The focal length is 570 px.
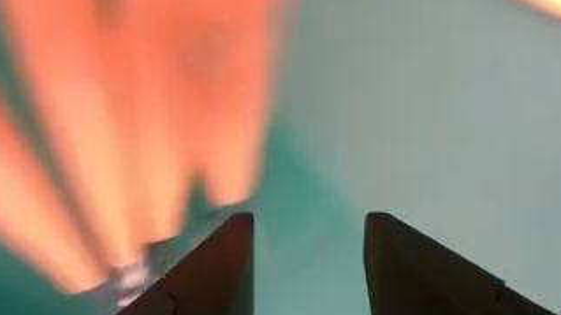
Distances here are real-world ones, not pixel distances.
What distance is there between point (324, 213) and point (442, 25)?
0.097 m

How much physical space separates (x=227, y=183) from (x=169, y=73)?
0.167 ft

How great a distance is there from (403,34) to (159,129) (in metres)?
0.108

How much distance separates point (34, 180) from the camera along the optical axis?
0.590 ft

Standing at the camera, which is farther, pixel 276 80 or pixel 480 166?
pixel 480 166

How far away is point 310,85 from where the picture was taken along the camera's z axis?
0.227m

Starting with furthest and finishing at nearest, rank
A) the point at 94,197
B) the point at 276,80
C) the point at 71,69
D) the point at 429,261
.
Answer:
the point at 276,80 > the point at 94,197 > the point at 71,69 > the point at 429,261

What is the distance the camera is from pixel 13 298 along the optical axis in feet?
0.712

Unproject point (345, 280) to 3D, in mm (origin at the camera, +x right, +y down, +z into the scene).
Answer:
(33, 62, 294)

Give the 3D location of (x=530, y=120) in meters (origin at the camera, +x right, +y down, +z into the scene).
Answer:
(0.122, -0.018, 0.283)

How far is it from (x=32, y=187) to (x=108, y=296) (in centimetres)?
7.0

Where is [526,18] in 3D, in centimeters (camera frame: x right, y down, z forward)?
(10.7, -6.1, 24.9)

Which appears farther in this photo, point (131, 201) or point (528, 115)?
point (528, 115)

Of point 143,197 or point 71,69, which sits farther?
point 143,197

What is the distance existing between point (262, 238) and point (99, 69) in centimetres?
11.8

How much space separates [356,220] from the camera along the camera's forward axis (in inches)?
10.81

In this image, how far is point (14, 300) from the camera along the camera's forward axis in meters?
0.218

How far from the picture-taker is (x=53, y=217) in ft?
0.618

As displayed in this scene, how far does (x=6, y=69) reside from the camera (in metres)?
0.177

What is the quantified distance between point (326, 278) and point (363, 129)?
0.274 ft

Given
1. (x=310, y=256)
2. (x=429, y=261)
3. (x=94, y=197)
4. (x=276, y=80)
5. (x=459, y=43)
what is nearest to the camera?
(x=429, y=261)

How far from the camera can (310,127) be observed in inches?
9.32

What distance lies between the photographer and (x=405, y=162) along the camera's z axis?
0.876 ft
